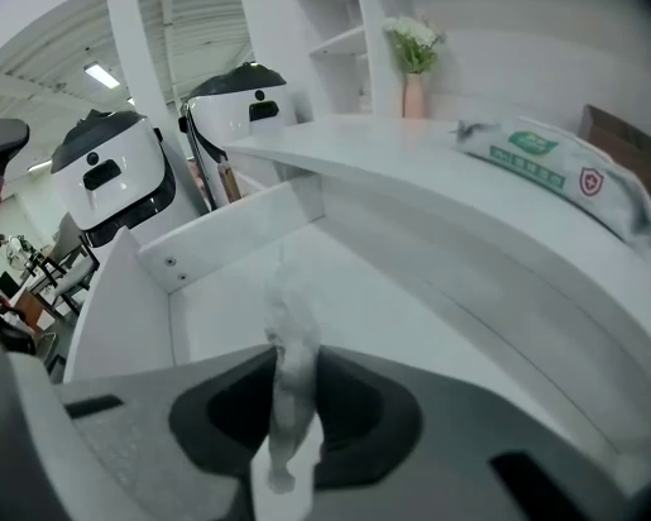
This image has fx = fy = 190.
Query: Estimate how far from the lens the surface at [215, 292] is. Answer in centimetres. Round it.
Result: Approximately 23cm.
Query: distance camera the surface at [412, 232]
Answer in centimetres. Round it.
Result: Approximately 20cm.
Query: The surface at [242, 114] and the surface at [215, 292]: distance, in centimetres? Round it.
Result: Approximately 87cm.
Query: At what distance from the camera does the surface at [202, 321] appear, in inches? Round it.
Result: Approximately 8in.
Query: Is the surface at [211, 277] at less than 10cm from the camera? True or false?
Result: False.
